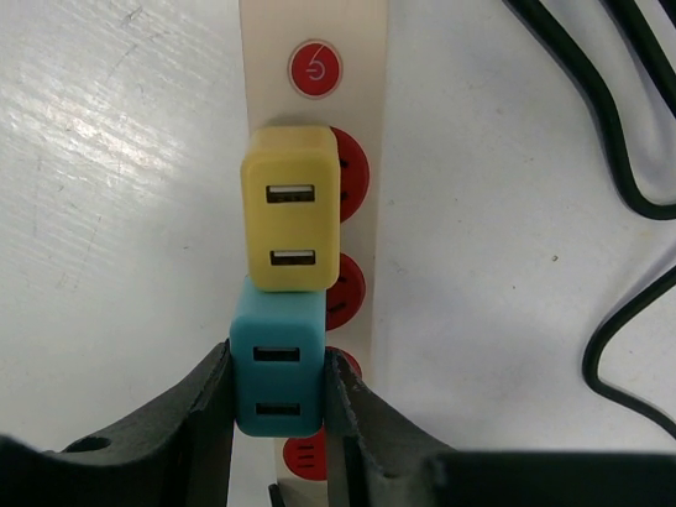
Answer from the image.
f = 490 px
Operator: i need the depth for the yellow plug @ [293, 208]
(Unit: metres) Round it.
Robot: The yellow plug @ [293, 208] sits about 0.13 metres away.
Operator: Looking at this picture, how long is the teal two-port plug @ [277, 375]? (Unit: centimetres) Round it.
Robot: I'd put the teal two-port plug @ [277, 375] at 4 centimetres.
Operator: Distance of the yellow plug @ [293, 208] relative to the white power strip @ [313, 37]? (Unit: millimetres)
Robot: Looks like 60 millimetres.
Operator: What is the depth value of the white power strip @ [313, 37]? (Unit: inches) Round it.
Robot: It's roughly 6 inches from the lens.
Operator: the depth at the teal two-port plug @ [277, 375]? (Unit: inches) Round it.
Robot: Roughly 5 inches from the viewpoint.
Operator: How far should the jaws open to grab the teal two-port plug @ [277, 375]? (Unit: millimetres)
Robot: That'd be about 24 millimetres.
